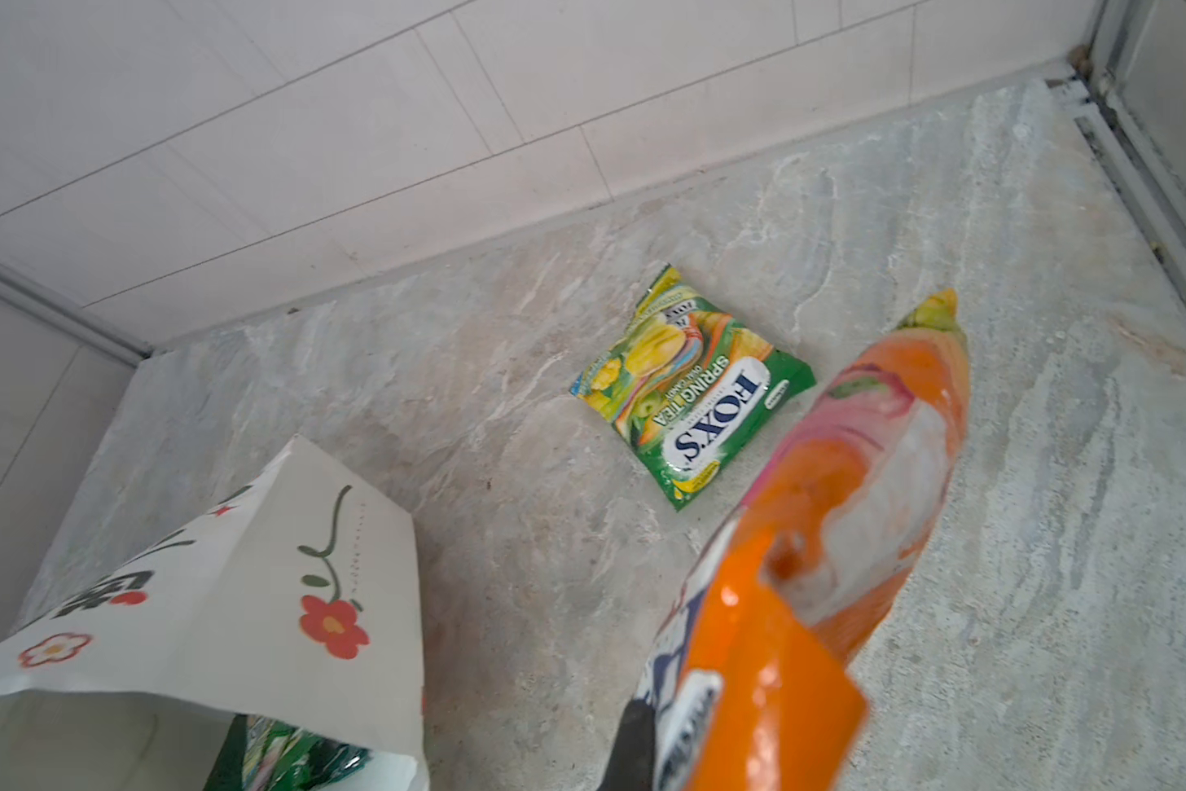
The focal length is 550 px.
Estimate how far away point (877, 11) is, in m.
0.467
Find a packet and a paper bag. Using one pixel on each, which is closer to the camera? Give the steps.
Packet: at (690, 384), depth ~ 42.0 cm
Paper bag: at (261, 614), depth ~ 25.9 cm
Compare the depths: 25.9 < 42.0
Closer to the camera: paper bag
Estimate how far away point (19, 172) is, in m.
0.554
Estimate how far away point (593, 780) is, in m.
0.345
